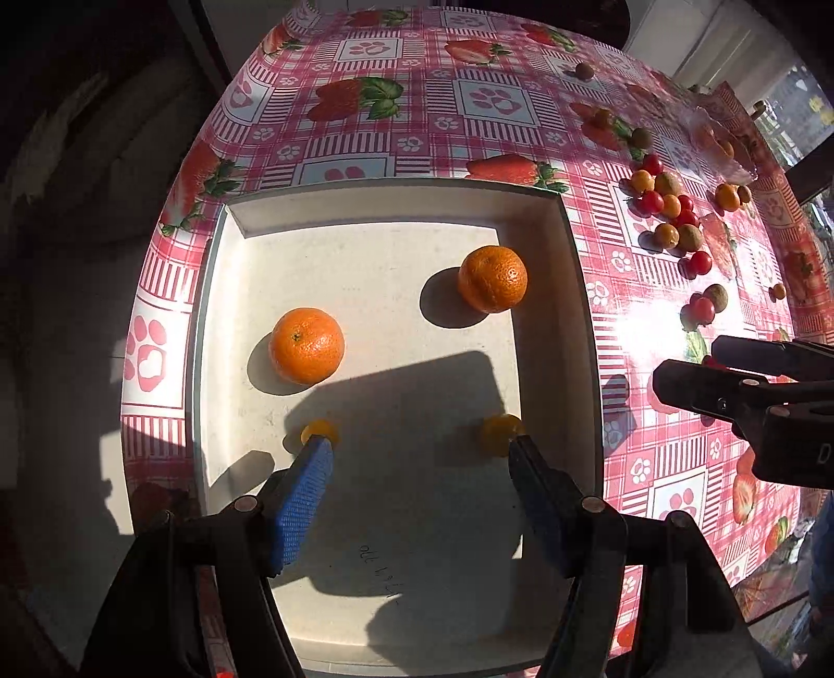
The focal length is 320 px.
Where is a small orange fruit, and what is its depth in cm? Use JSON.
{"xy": [490, 274], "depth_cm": 15.8}
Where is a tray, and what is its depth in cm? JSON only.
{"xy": [421, 570], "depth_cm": 15.8}
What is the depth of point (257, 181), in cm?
20.1
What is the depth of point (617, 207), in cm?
21.2
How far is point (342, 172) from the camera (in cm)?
20.6
